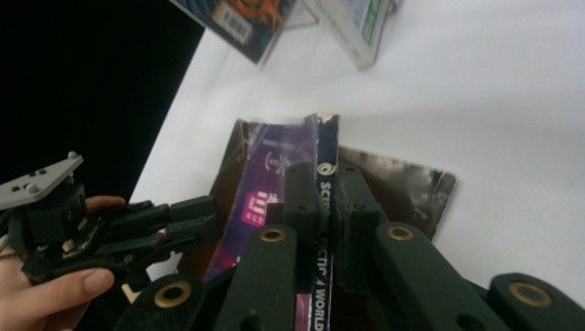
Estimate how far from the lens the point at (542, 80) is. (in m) 0.155
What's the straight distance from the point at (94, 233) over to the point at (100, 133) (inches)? 34.0
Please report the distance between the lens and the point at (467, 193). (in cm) 16.2
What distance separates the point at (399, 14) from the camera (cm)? 22.7
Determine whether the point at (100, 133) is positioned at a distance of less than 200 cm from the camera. Yes
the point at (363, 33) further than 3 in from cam Yes
